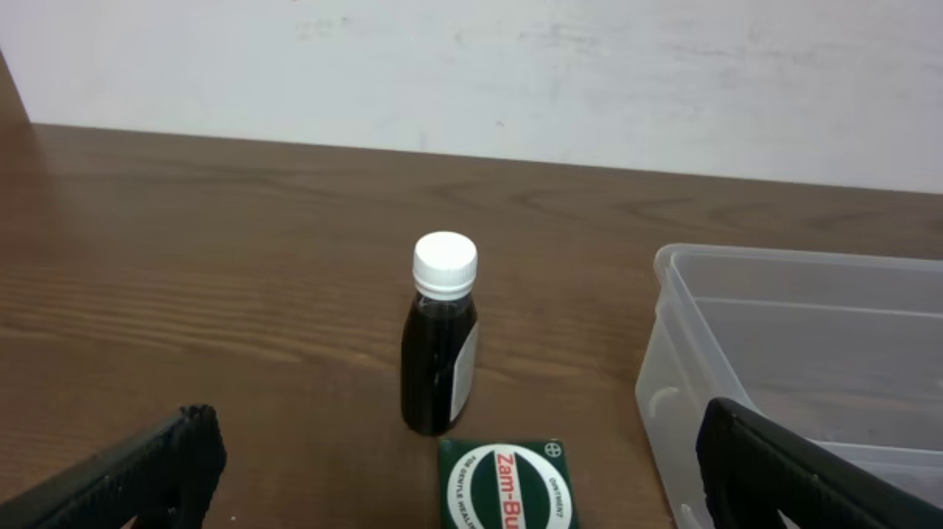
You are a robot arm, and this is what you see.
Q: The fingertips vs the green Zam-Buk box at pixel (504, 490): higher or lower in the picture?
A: In the picture, the fingertips appear higher than the green Zam-Buk box at pixel (504, 490).
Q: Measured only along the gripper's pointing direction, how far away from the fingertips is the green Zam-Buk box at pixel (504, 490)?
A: 8.6 cm forward.
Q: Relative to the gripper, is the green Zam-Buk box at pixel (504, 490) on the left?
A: no
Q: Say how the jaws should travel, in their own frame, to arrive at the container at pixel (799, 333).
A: In the gripper's frame, the offset from the fingertips to the container at pixel (799, 333) is 21.2 cm right, 10.7 cm down and 18.0 cm forward.
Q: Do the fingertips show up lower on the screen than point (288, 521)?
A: No.
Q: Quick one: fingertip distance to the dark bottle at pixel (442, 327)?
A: 15.0 cm, roughly.
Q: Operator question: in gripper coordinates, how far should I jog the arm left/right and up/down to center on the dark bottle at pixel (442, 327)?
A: The gripper should go 0.3 cm left and 6.9 cm down.
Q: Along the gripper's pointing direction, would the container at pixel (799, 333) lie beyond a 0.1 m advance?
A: yes
